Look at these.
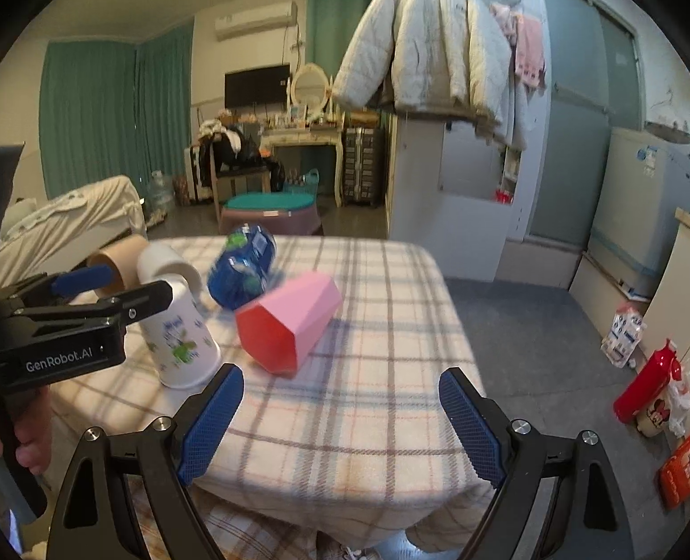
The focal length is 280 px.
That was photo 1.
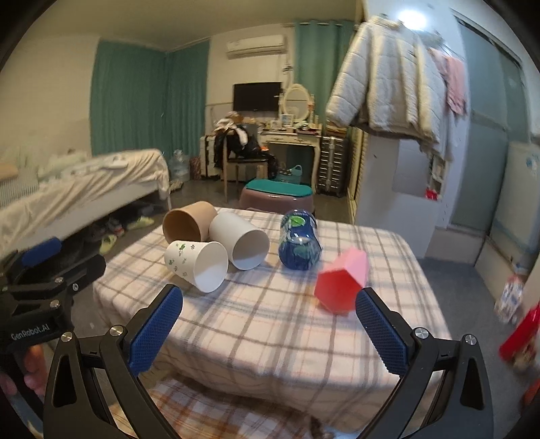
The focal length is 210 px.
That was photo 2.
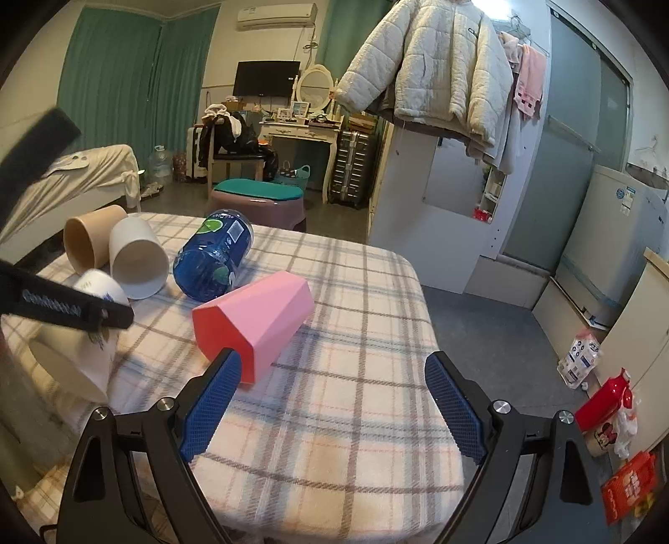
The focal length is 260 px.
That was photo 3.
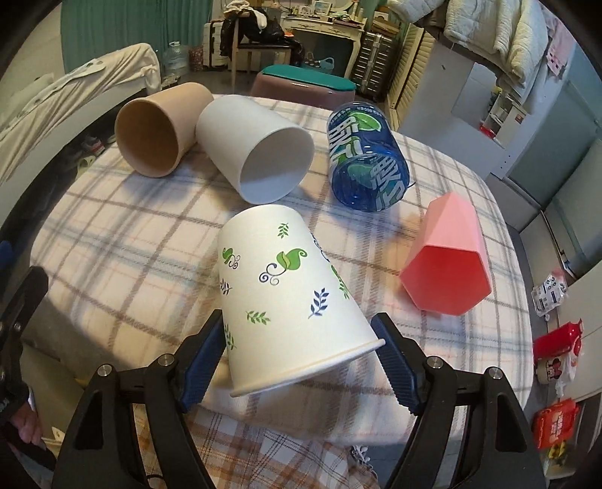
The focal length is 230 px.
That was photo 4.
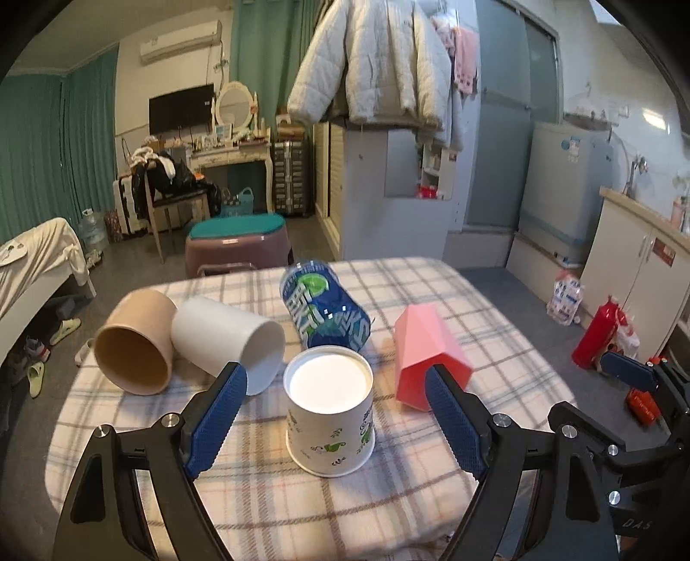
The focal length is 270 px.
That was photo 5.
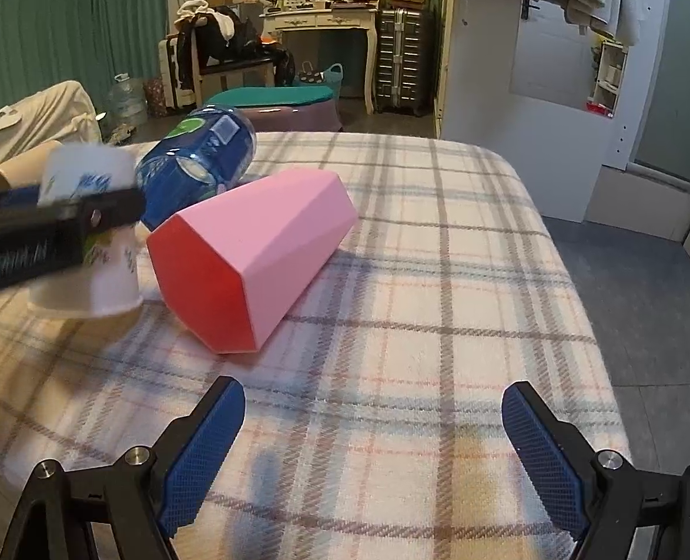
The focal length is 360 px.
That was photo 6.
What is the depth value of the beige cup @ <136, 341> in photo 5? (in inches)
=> around 9.7 in
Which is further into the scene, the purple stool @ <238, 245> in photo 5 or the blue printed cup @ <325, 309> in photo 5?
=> the purple stool
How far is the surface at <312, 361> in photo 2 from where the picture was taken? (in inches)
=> around 7.4 in
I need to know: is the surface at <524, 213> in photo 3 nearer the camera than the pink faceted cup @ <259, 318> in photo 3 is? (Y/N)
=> N
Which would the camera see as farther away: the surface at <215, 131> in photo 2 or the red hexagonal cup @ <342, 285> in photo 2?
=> the surface at <215, 131> in photo 2
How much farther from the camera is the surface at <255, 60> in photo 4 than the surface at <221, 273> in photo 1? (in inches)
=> 56.6 in
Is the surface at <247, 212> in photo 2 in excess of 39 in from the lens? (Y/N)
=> N
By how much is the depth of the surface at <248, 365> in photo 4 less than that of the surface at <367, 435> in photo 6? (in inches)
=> 2.1 in
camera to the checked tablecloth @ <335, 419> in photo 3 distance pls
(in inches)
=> around 6.7 in
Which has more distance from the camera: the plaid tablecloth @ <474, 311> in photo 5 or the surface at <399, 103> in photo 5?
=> the surface at <399, 103> in photo 5
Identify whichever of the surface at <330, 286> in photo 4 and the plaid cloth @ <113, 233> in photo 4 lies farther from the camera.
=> the plaid cloth @ <113, 233> in photo 4
